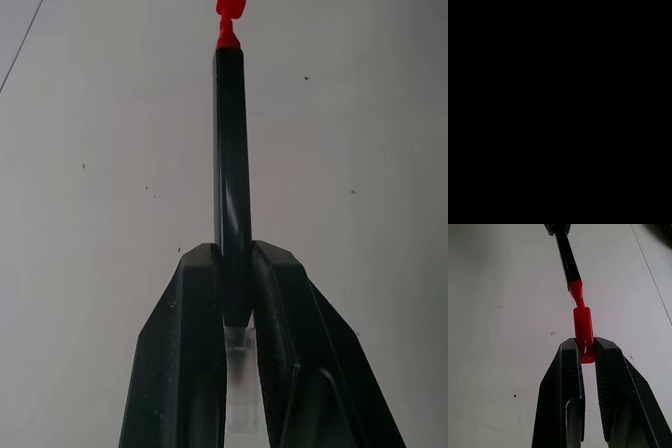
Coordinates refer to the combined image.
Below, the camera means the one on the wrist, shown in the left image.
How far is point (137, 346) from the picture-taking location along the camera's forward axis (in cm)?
6.4

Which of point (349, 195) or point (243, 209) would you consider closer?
point (243, 209)

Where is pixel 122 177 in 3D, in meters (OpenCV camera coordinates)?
(-0.052, -0.024, 0.185)

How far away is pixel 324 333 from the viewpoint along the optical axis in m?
0.065

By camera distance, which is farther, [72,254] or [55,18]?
[55,18]

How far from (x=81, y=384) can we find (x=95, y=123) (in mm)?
143

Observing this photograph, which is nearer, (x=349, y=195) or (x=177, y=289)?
(x=177, y=289)

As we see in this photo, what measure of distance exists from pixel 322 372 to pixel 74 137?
19.5 centimetres

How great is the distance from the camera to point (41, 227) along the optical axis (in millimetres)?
179

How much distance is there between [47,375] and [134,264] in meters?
0.055

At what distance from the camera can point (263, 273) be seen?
80 millimetres

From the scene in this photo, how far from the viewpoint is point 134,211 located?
172 millimetres

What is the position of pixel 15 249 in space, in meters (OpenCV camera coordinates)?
(-0.104, 0.013, 0.176)

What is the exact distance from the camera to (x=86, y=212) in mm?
178

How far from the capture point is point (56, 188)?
0.625 ft

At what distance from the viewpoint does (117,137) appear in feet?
0.657

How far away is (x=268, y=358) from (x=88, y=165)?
15.7 cm
